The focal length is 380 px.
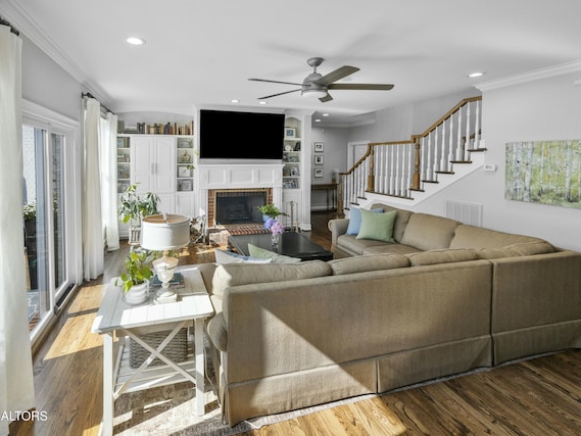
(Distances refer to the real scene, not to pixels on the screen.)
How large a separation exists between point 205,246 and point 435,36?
16.7 ft

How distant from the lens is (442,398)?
253cm

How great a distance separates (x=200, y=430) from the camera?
7.18ft

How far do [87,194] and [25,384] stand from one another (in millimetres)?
2945

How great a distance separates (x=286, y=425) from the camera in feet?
7.42

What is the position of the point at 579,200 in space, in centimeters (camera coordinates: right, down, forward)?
(316, -19, 424)

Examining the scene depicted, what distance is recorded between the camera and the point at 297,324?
2337mm

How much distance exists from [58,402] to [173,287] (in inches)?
39.6

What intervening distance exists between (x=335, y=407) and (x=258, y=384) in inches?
21.3

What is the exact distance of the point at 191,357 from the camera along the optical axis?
2.78 metres

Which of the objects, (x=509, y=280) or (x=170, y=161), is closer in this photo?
(x=509, y=280)

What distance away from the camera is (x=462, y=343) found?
277cm

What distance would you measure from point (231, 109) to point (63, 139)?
155 inches

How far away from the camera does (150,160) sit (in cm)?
768

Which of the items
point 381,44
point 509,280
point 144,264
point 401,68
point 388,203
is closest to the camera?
point 144,264

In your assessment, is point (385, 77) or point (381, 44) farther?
point (385, 77)

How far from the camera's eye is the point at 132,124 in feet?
25.6

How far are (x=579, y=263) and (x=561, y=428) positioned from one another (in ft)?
4.49

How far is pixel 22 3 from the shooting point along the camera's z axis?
2612 mm

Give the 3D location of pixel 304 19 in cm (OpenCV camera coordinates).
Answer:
(11, -155, 298)

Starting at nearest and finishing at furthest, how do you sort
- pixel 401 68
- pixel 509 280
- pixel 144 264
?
pixel 144 264 < pixel 509 280 < pixel 401 68

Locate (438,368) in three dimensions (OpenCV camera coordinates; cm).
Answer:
(104, 106, 271)
